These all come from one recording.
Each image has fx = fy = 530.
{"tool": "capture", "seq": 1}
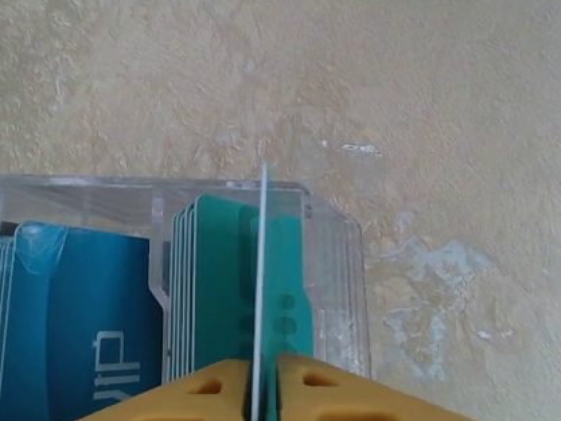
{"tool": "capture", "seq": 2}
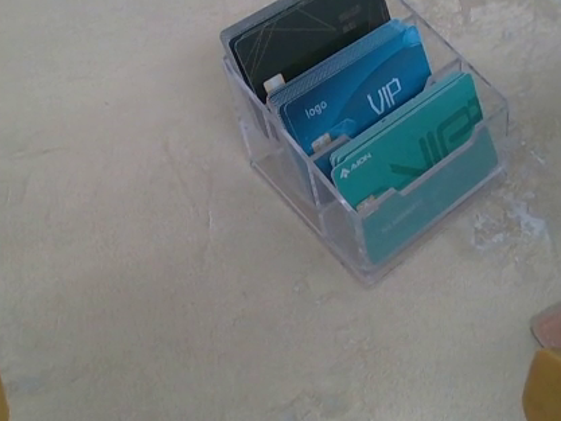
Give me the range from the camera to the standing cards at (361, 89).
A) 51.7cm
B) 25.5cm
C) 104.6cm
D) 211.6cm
B)
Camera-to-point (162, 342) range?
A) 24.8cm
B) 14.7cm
A)
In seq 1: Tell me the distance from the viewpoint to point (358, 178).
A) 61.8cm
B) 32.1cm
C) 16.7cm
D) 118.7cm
C)
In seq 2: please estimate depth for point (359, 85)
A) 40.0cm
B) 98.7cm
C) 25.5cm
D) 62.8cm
C)
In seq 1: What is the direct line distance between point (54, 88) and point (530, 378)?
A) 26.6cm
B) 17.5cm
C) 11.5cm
B)
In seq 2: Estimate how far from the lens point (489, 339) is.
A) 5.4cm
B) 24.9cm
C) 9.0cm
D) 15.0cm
B)
